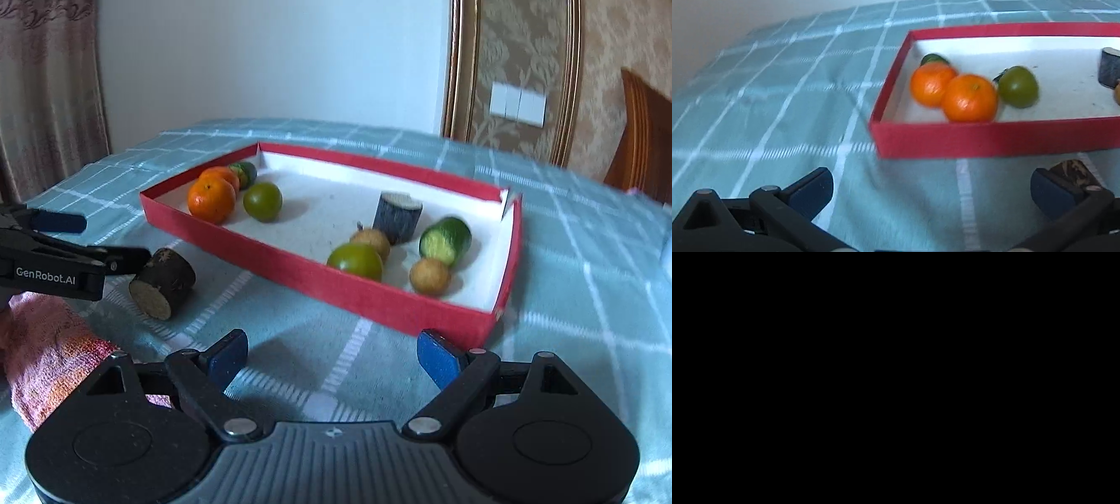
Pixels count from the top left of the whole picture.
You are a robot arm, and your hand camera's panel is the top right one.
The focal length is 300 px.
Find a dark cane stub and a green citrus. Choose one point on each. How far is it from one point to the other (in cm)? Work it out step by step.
Dark cane stub: at (1114, 67), depth: about 24.8 cm
Green citrus: at (1017, 87), depth: about 23.2 cm
Difference across the image: about 10.8 cm
Depth difference = 24.8 - 23.2 = 1.6 cm
Distance = sqrt(difference across the image^2 + depth difference^2) = sqrt(10.8^2 + 1.6^2) = 10.9 cm
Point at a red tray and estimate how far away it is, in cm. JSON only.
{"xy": [1053, 134], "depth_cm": 18.2}
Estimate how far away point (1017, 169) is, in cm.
19.0
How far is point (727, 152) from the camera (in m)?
0.232
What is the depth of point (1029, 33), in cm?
33.6
